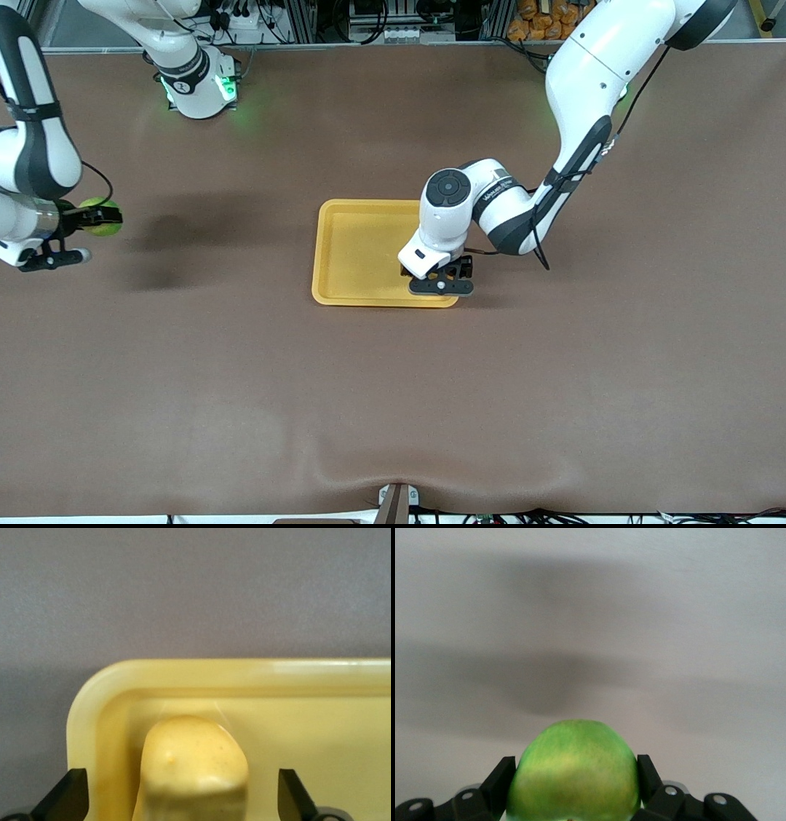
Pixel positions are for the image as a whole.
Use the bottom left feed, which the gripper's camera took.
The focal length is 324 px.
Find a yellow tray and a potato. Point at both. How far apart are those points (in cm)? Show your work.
Yellow tray: at (268, 674), depth ≈ 17.1 cm
Potato: at (194, 784), depth ≈ 15.4 cm
Offset across the image ≈ 6.5 cm
Depth offset = 17.1 - 15.4 = 1.7 cm
Distance = √(offset across the image² + depth offset²) = √(6.5² + 1.7²) = 6.7 cm
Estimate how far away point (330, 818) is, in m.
0.106
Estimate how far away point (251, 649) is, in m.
0.192
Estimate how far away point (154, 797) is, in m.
0.157
